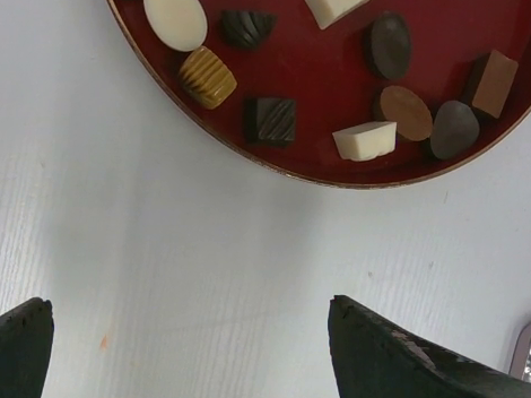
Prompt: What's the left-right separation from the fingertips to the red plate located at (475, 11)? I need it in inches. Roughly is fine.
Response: right by 7 inches

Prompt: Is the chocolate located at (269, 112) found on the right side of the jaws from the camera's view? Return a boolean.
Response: true

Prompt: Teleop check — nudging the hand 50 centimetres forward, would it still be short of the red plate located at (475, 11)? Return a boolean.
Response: false

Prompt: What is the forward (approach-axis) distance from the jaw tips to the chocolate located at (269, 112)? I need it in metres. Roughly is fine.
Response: 0.14 metres

